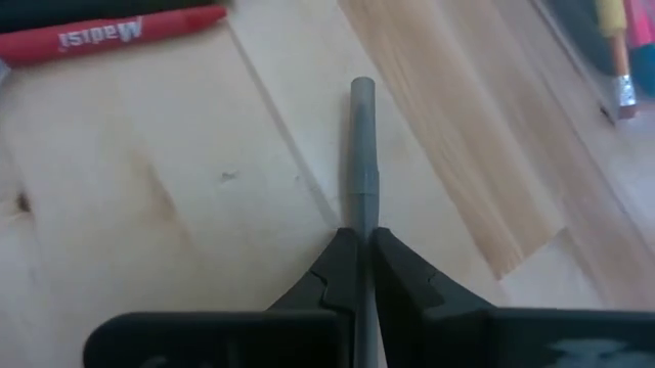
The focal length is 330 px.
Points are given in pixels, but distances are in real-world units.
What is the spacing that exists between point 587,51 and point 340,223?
5.82 inches

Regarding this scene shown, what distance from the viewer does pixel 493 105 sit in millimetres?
136

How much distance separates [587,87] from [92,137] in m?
0.20

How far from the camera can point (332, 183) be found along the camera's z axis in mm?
106

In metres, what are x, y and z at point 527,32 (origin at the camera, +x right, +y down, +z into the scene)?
(0.091, -0.070, 0.151)

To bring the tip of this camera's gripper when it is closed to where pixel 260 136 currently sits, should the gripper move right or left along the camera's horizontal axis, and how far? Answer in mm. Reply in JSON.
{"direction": "left", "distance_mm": 32}

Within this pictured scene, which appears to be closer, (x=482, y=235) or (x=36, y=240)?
(x=36, y=240)

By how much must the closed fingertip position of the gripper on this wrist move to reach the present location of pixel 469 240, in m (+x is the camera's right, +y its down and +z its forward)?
(0.040, 0.002, 0.010)

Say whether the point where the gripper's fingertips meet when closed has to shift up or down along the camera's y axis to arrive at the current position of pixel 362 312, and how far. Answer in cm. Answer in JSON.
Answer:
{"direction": "down", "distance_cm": 1.9}

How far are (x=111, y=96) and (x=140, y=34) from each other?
0.02 meters

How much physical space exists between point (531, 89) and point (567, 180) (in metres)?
0.04

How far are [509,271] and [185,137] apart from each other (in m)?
0.12

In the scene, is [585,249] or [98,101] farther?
[585,249]

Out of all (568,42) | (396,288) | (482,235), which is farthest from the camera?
(568,42)

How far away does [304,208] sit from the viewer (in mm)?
102

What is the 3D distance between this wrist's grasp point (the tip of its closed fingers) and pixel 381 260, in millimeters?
26

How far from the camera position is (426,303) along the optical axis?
61 millimetres

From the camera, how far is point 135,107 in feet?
0.31

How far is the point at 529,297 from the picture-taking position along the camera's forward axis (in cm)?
12.2

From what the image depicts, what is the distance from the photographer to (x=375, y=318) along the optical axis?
98 mm

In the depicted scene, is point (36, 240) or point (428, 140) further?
point (428, 140)

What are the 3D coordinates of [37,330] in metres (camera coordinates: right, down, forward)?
(-0.070, 0.035, 0.079)

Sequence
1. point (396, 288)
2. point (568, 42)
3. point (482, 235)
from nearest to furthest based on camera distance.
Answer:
point (396, 288) → point (482, 235) → point (568, 42)

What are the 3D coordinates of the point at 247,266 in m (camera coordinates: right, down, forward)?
(-0.024, 0.024, 0.096)

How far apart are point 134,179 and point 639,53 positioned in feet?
0.71

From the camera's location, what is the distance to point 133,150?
0.09m

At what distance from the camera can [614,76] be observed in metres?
0.15
